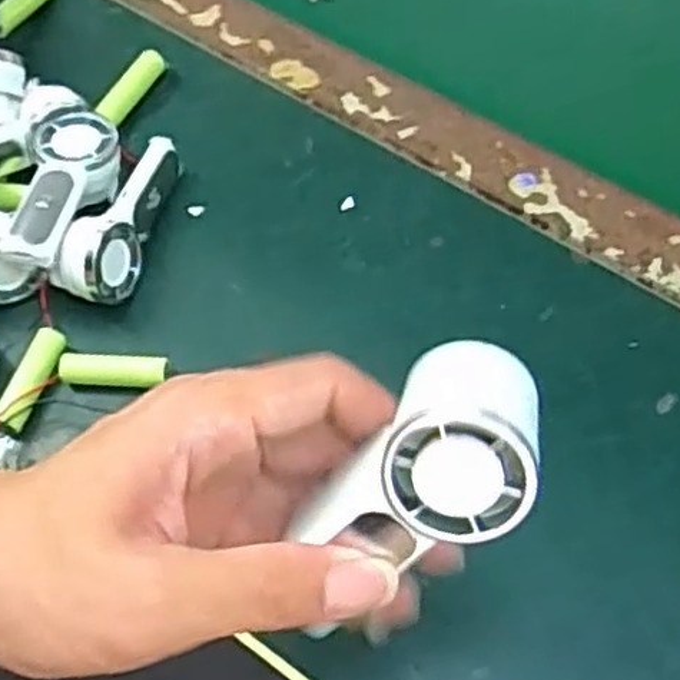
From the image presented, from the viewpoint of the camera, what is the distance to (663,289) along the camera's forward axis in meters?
0.440

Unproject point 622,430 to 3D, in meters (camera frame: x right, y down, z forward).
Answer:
(0.125, 0.040, 0.409)

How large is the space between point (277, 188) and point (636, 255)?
0.183m

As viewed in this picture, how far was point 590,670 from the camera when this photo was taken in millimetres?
366

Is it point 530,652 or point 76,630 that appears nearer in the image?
point 76,630

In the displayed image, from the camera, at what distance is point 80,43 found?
55.5 centimetres

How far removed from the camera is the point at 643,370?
422mm

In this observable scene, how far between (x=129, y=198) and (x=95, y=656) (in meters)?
0.274

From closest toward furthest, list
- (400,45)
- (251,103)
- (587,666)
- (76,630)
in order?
1. (76,630)
2. (587,666)
3. (251,103)
4. (400,45)

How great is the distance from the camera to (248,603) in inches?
9.35

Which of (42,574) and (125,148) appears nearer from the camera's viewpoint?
(42,574)

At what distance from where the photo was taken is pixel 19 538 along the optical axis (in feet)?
0.804

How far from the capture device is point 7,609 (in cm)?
23.7

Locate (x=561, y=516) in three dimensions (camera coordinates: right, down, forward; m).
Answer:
(0.094, 0.075, 0.391)

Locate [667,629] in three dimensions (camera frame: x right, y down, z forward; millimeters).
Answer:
(132, 116, 369)

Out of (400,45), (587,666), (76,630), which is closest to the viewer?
(76,630)

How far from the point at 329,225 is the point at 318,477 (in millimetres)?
205

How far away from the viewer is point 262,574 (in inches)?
9.50

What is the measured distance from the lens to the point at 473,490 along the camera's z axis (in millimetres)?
238

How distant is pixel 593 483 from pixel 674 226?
0.458 ft

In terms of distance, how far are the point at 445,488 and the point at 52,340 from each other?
0.862 ft

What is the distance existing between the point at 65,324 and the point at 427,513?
0.262 metres

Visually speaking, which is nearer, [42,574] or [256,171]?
[42,574]
